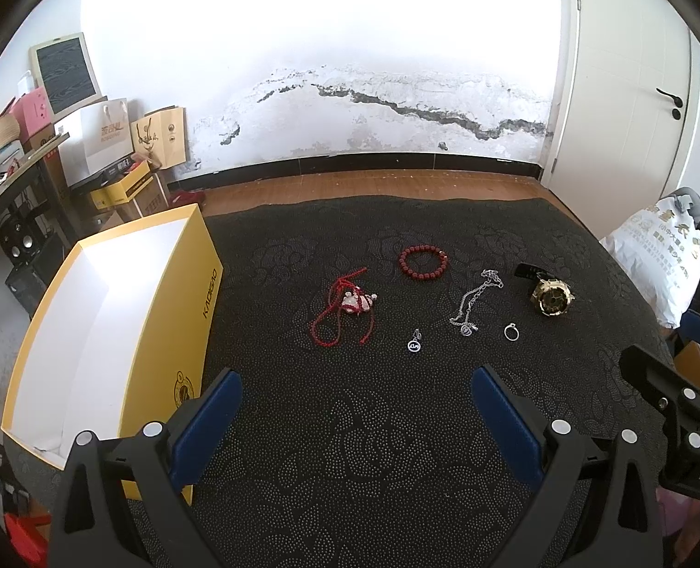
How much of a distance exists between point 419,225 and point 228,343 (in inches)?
12.44

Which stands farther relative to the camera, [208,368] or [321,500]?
[208,368]

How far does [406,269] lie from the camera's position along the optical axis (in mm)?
348

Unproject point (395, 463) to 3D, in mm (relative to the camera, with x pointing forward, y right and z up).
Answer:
(199, 38, -149)

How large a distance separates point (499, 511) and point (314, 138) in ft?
5.38

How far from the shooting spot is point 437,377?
252mm

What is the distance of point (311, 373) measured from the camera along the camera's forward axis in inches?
10.30

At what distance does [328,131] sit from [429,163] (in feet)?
2.03

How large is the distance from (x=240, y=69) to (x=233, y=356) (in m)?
1.50

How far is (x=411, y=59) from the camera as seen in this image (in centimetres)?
110.3

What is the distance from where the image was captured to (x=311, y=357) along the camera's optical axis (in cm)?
27.5

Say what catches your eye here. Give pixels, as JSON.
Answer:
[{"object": "yellow box", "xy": [90, 330]}]

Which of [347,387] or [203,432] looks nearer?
[203,432]

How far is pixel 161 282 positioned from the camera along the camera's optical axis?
20.4 cm

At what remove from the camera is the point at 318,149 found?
1461mm

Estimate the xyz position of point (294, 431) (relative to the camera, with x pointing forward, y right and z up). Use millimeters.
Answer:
(222, -49, -130)

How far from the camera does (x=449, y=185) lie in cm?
144.2

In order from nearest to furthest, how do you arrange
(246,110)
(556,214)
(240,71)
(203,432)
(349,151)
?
(203,432), (556,214), (240,71), (246,110), (349,151)
